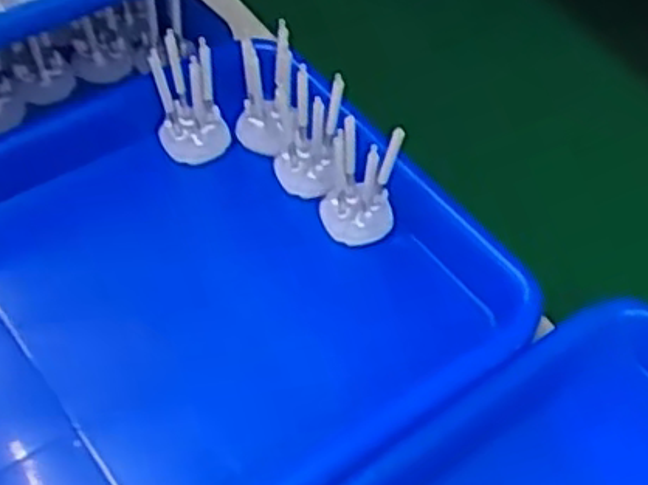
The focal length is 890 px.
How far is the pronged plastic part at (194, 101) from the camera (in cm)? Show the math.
Opposite edges: (168, 29), (201, 164)
Physical span: about 7.3 cm
Span in pixels = sqrt((201 - 168)^2 + (164 - 29)^2) = 139 px
Depth = focal length * physical span / span in pixels = 890 * 7.3 / 139 = 46.7 cm
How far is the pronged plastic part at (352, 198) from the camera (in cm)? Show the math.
Opposite edges: (395, 128), (368, 245)
Physical span: about 6.0 cm
Span in pixels = sqrt((395 - 368)^2 + (245 - 128)^2) = 120 px
Depth = focal length * physical span / span in pixels = 890 * 6.0 / 120 = 44.5 cm
